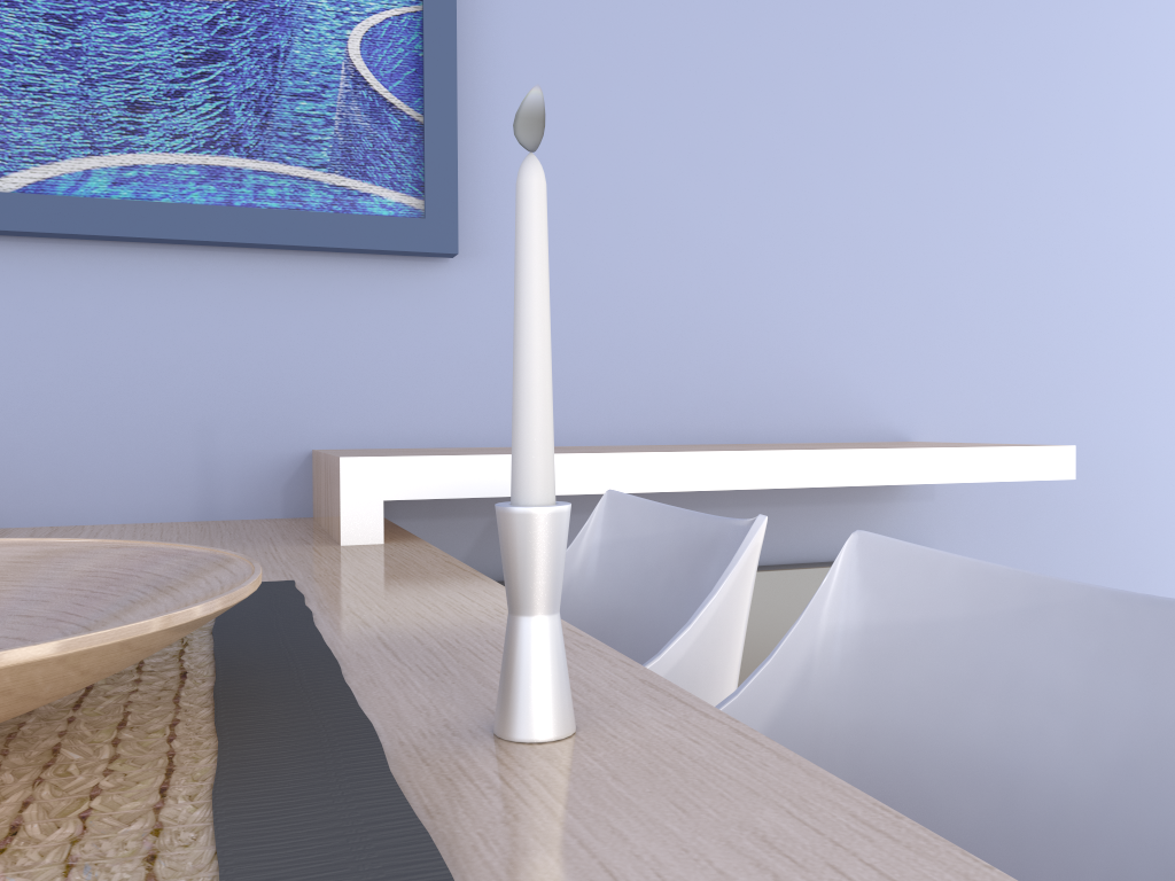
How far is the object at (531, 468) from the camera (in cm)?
54.8
